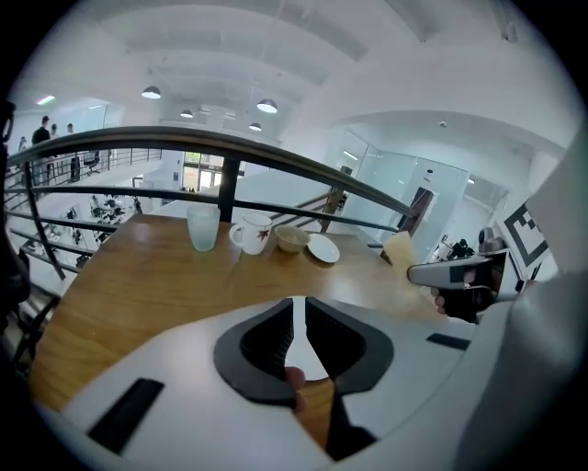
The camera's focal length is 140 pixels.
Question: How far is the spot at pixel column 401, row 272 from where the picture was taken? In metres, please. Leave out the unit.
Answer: 0.17

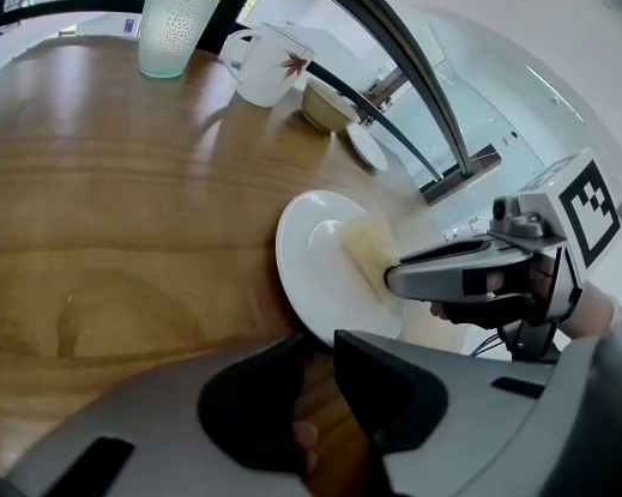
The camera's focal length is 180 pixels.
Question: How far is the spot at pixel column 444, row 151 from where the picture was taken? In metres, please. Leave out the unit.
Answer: 2.62

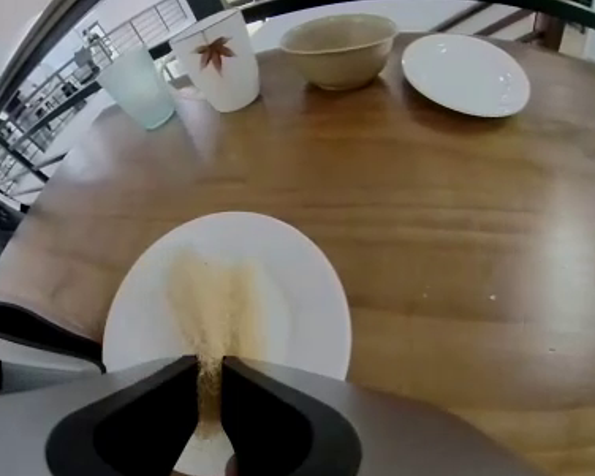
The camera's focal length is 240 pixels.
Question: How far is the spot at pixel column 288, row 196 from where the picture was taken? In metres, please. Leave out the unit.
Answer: 0.17

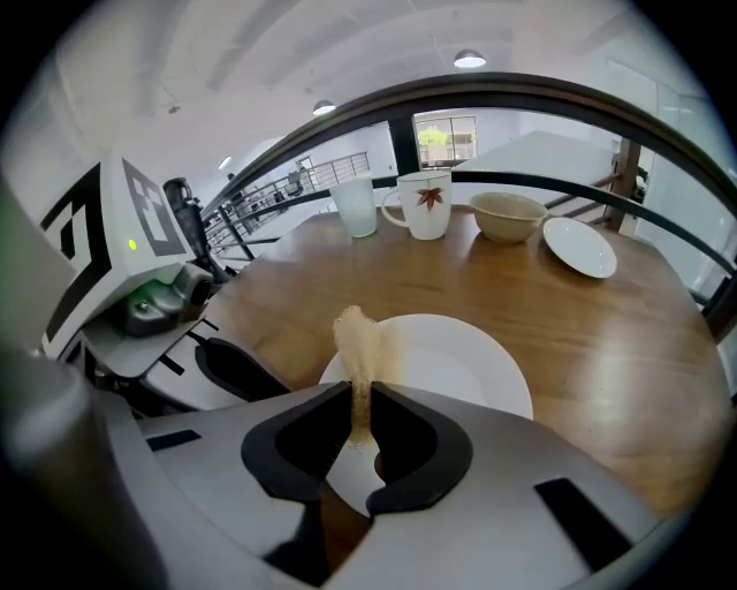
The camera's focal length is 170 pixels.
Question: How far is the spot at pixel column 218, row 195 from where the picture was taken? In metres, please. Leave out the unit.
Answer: 0.83

